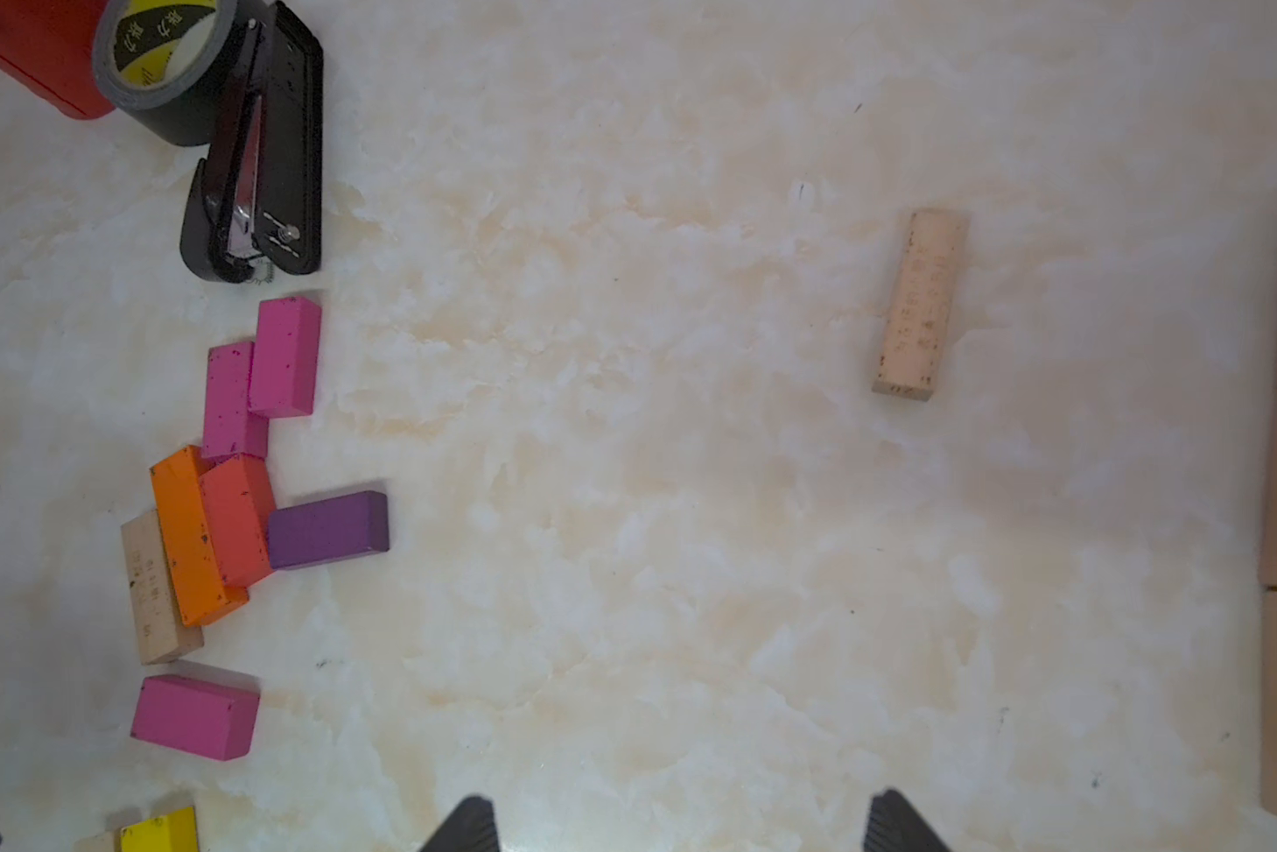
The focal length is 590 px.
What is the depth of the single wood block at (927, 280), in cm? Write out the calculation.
Real span ≈ 8.2 cm
Opposite edges: (900, 396), (944, 209)
Span in pixels = sqrt((944 - 900)^2 + (396 - 209)^2) = 192 px
Depth = focal length * real span / span in pixels = 590 * 8.2 / 192 = 25.2 cm
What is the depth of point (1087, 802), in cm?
22.9
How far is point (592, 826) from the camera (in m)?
0.265
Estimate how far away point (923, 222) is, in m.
0.263
